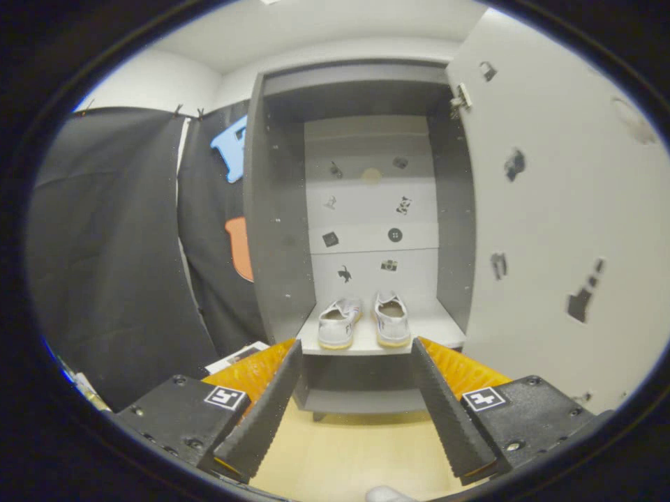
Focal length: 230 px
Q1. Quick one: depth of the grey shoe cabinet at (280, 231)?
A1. About 0.437 metres.

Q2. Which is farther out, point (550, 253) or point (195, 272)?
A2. Looks like point (195, 272).

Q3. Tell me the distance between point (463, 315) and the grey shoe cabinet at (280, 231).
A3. Around 0.404 metres, point to point.

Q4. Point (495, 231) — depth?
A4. Close to 0.258 metres.

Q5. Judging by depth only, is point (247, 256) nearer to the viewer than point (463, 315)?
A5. no

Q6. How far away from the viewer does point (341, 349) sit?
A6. Maybe 0.381 metres.

